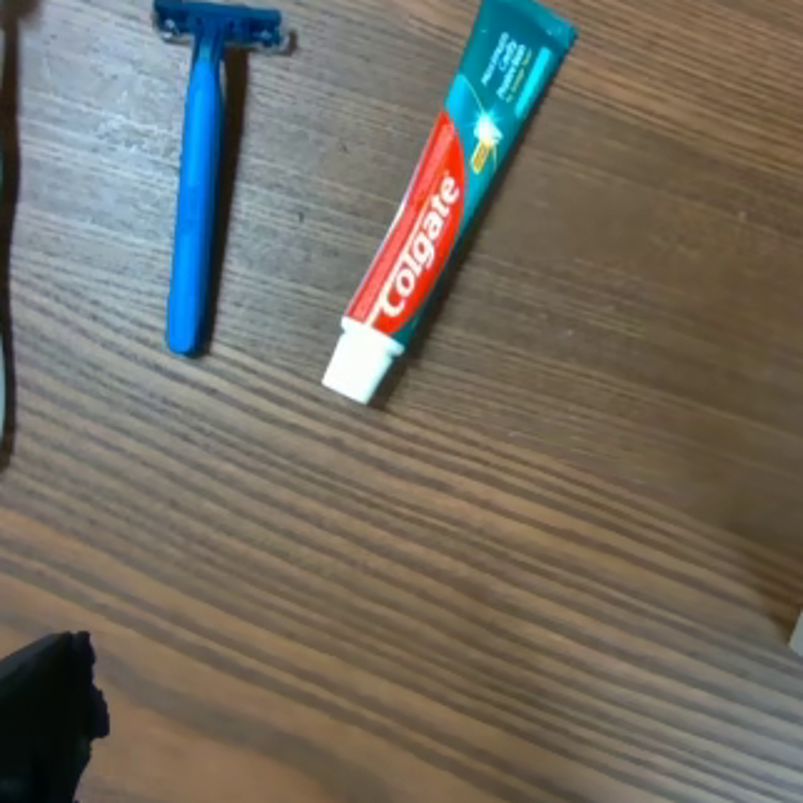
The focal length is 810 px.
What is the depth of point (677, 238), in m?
0.28
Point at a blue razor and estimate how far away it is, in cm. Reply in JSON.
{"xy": [220, 26], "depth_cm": 25.6}
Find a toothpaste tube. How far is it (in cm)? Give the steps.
Position in the image: (519, 41)
Opposite edges: (339, 392), (535, 2)
Size in pixels = √((535 - 339)² + (392 - 2)²) = 436 px
Actual size ≈ 14.2 cm
Depth = focal length × actual size / size in pixels = 810 × 14.2 / 436 = 26.4 cm
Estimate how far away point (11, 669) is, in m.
0.08
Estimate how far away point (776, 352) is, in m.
0.28
